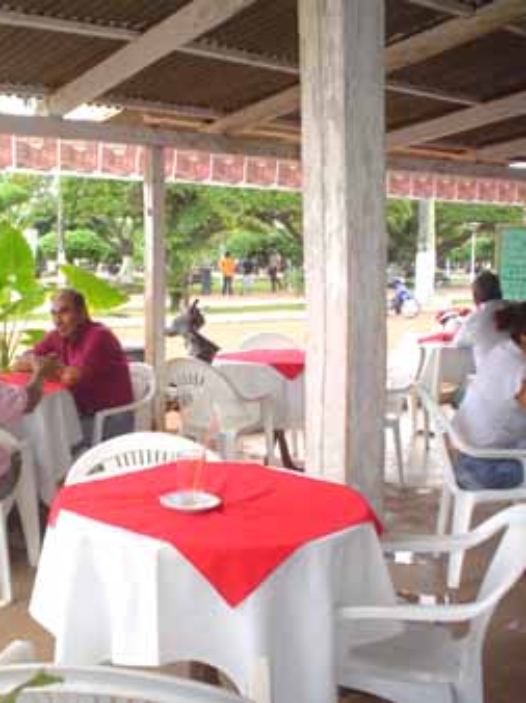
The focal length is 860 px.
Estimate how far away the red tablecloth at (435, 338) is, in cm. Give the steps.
Edge pixels: (418, 338), (453, 337)
True size ≈ 28.9 cm
Size in the image = sqrt((453 - 418)^2 + (338 - 337)^2) = 35 px
Distance = focal length * true size / size in the image = 860 * 28.9 / 35 = 710.1 cm
